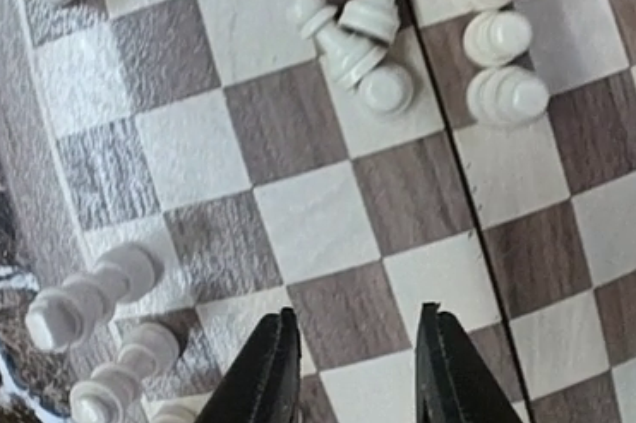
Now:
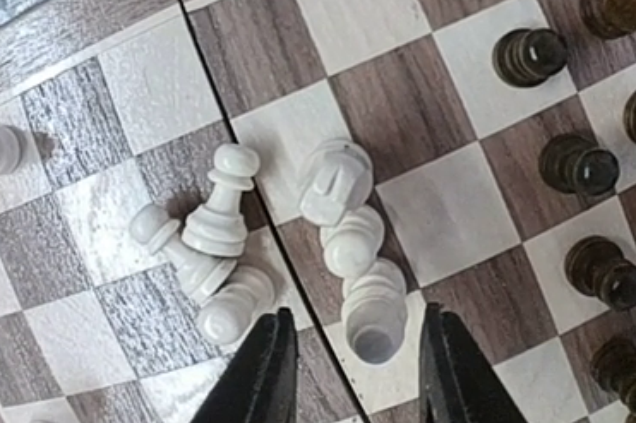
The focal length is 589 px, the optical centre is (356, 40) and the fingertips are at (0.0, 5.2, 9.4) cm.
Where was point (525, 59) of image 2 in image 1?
out of view
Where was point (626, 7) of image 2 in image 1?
out of view
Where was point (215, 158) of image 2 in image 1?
out of view
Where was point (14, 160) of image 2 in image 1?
out of view
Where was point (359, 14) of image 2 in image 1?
out of view
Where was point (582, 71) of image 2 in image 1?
out of view
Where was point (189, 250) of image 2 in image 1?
[345, 34]
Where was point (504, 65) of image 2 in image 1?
out of view
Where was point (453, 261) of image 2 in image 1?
[573, 75]
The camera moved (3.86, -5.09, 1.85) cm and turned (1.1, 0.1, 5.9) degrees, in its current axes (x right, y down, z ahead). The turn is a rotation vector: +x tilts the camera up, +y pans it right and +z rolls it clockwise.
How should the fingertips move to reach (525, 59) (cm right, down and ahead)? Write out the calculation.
Same point in image 1: out of view, so can't triangulate
Depth: about 12.7 cm
Right of the camera: about 3.8 cm
Down from the camera: about 0.4 cm
Offset = (right, down, depth) - fingertips = (3.8, 0.4, 12.7) - (0.0, 5.2, 9.4) = (3.8, -4.8, 3.3) cm
Between the fingers? no
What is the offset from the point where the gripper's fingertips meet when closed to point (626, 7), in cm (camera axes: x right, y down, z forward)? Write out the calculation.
Same point in image 1: out of view, so can't triangulate
Depth: about 12.8 cm
Right of the camera: about 6.3 cm
Down from the camera: about -0.8 cm
Offset = (right, down, depth) - fingertips = (6.3, -0.8, 12.8) - (0.0, 5.2, 9.4) = (6.3, -6.0, 3.4) cm
Between the fingers? no
